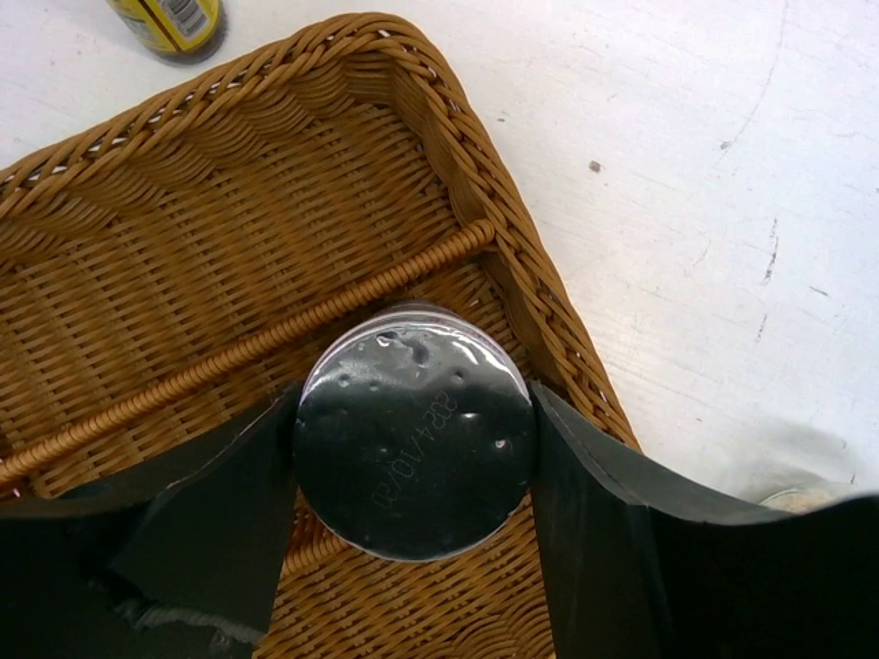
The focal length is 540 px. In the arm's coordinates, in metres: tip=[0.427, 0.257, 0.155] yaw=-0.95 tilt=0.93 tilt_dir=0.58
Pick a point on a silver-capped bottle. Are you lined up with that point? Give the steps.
Silver-capped bottle: at (415, 431)
Going straight down, the gripper lands at: (417, 397)
Error right in the image: about -0.001 m
Error up in the image: about -0.005 m
Image right, in the arm's axes = (cos(yaw), sin(yaw)) = (cos(-0.95), sin(-0.95)) = (0.582, -0.813)
Image up, in the arm's axes = (-sin(yaw), cos(yaw)) = (0.813, 0.582)
Move = error right * image right + error up * image up = -0.001 * (0.582, -0.813) + (-0.005) * (0.813, 0.582) = (-0.005, -0.002) m
New position = tip + move = (0.427, 0.257) + (-0.005, -0.002) = (0.422, 0.255) m
Length of the move = sqrt((-0.005)^2 + (-0.002)^2) = 0.005 m
Lined up (within 0.02 m)? 0.005 < 0.02, so yes
